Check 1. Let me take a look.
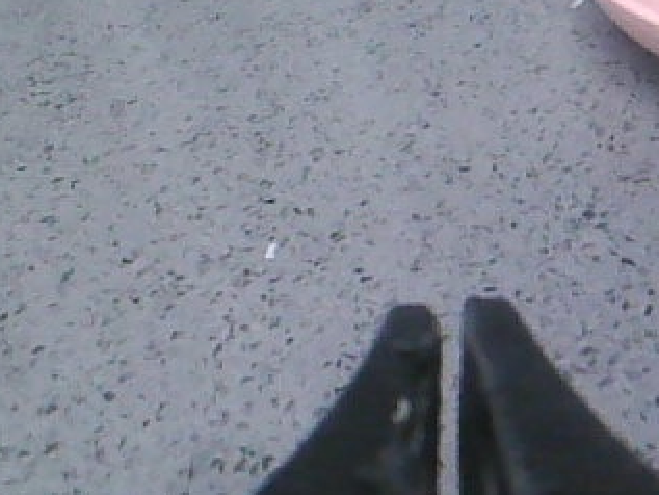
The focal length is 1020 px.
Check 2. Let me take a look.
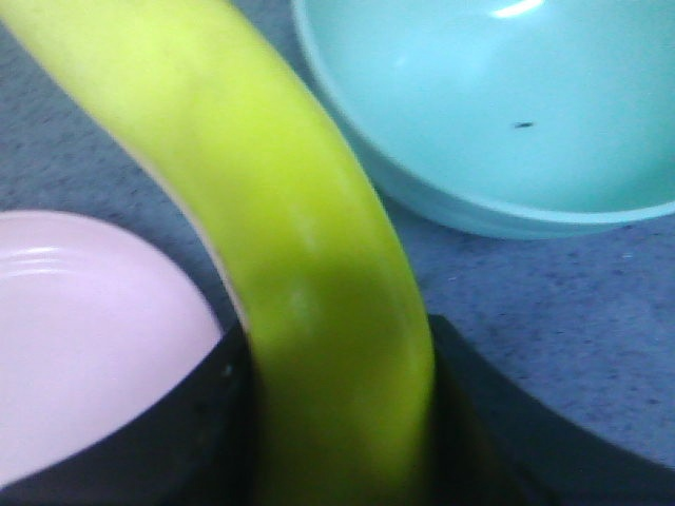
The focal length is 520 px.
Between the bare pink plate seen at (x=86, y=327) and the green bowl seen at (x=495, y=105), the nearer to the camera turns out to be the bare pink plate.
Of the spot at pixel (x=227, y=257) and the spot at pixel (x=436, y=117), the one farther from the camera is the spot at pixel (x=436, y=117).
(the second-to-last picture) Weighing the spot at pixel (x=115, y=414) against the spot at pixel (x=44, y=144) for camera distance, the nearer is the spot at pixel (x=115, y=414).
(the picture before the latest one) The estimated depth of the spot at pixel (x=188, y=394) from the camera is 198 mm.
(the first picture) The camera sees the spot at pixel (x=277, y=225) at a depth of 233 mm.
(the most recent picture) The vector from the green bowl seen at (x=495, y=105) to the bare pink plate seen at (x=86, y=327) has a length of 224 mm.
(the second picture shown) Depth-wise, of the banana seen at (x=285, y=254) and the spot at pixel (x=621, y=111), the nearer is the banana seen at (x=285, y=254).
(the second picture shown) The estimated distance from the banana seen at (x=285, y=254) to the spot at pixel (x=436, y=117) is 201 mm.
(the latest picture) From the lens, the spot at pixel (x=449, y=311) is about 246 mm away.
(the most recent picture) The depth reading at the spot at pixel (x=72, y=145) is 265 mm.
